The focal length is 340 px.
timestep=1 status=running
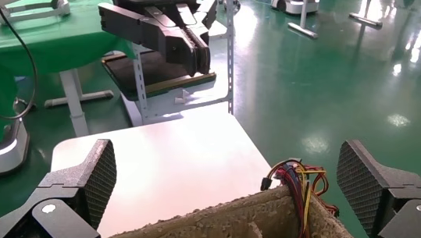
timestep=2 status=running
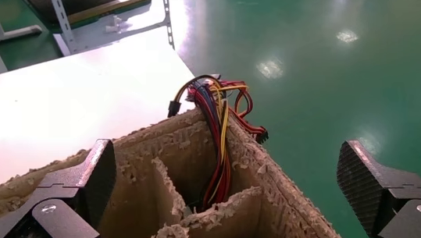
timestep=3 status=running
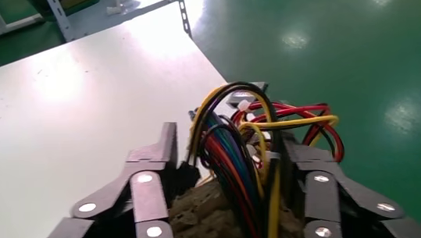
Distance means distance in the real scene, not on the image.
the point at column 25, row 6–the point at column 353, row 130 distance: 7.1 feet
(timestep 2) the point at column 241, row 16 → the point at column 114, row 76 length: 5.6 feet
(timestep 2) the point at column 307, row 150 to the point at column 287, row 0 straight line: 4.8 feet
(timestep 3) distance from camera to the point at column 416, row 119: 4.3 feet
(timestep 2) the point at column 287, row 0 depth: 8.4 feet
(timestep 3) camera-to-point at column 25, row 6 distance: 7.4 feet
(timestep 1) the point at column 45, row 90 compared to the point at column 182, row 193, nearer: the point at column 182, row 193
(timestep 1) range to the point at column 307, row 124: 7.3 feet
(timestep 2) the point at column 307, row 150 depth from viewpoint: 5.1 feet
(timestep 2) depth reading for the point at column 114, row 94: 2.8 feet
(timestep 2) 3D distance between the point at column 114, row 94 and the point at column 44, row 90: 0.6 feet
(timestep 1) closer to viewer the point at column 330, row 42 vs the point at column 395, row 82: the point at column 395, row 82
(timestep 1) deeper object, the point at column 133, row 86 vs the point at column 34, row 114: the point at column 34, row 114
